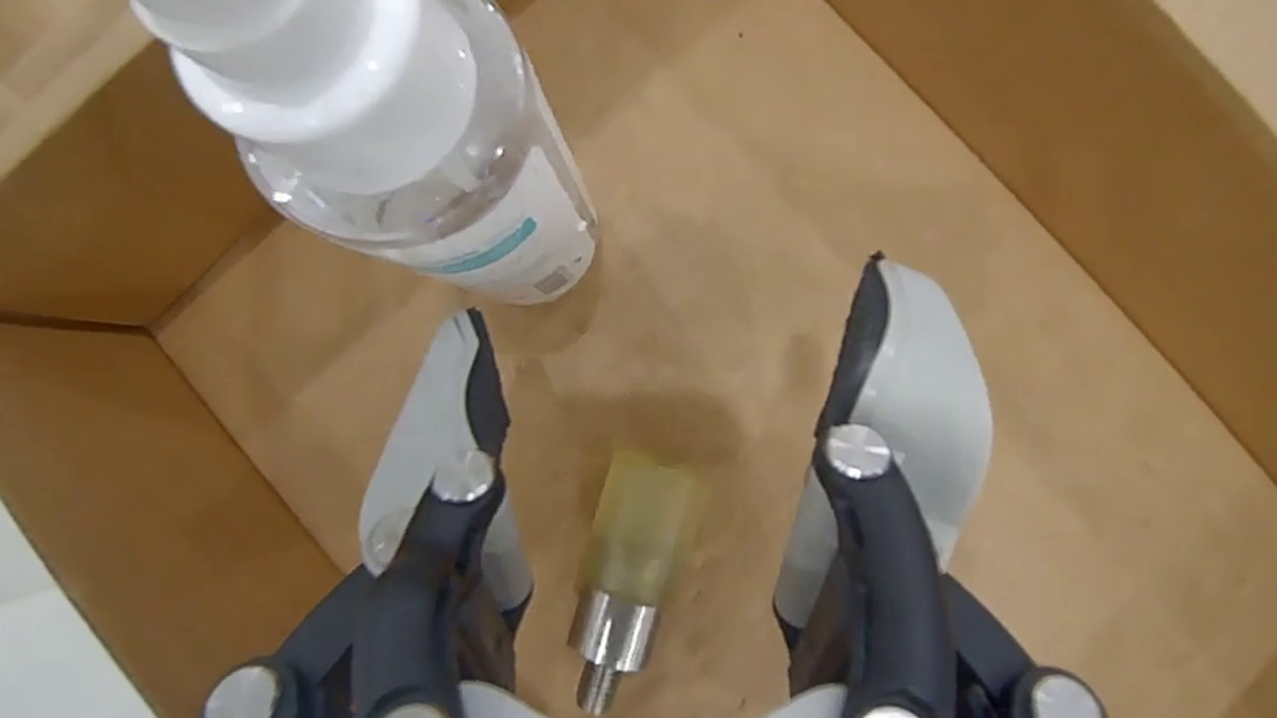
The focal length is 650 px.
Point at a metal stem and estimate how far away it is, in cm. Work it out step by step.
Location: (636, 554)
Edge pixels: (590, 713), (661, 463)
Apparent span = √((661 - 590)² + (713 - 463)²) = 260 px
True span ≈ 6.3 cm
Distance from the camera = focal length · true span / apparent span = 650 · 6.3 / 260 = 15.8 cm
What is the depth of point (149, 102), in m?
0.125
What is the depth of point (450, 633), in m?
0.069
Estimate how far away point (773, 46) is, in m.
0.179
